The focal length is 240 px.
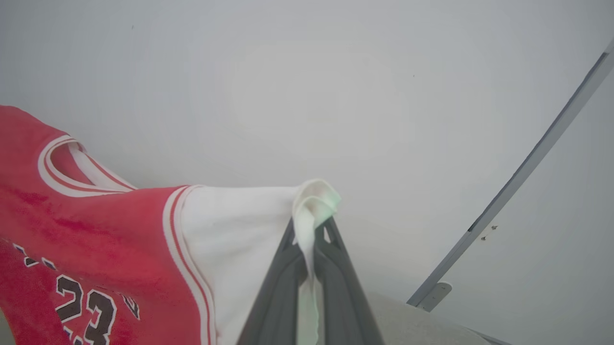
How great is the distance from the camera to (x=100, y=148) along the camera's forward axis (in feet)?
2.209

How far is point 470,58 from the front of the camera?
35.1 cm

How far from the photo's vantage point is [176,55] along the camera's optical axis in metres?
0.472

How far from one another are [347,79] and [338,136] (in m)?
0.108

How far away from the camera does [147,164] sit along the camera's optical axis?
0.644 metres

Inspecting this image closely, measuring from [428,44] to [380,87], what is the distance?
91mm

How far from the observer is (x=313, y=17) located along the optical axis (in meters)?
0.379

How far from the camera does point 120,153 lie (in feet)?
2.171

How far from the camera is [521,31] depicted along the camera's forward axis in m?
0.321

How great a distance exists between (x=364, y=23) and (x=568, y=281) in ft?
2.479

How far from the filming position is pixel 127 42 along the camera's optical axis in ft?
1.587

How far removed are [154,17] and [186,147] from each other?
0.279 m

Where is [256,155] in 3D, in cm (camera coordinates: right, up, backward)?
(-11.4, 3.9, -54.9)

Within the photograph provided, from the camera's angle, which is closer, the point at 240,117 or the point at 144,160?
the point at 240,117

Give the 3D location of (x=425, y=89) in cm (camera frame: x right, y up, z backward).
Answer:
(19.7, 13.5, -38.8)

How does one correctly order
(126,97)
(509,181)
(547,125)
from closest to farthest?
(547,125) < (509,181) < (126,97)

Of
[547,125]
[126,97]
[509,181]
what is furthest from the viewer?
[126,97]

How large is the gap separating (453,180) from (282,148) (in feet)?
1.149

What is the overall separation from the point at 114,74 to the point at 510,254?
100.8 cm

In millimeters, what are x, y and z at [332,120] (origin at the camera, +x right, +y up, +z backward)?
(50, 99, -459)

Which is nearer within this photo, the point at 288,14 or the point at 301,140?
the point at 288,14

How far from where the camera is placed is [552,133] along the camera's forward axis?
0.391 meters
